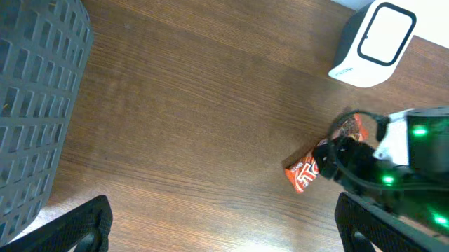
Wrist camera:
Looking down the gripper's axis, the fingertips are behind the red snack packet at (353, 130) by 0.313 metres.
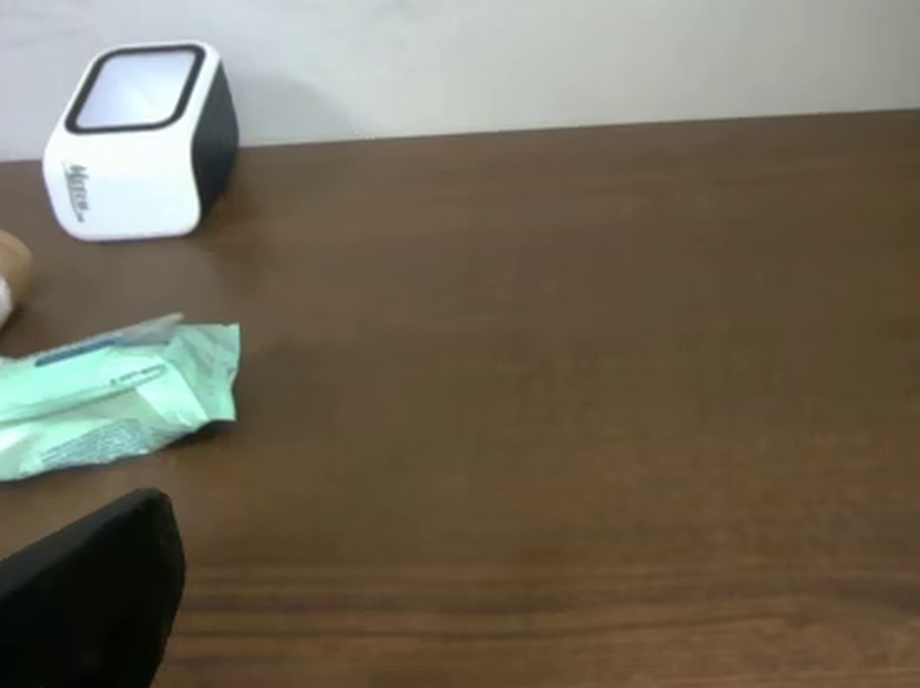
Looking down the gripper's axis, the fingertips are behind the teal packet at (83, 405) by 0.195 metres.
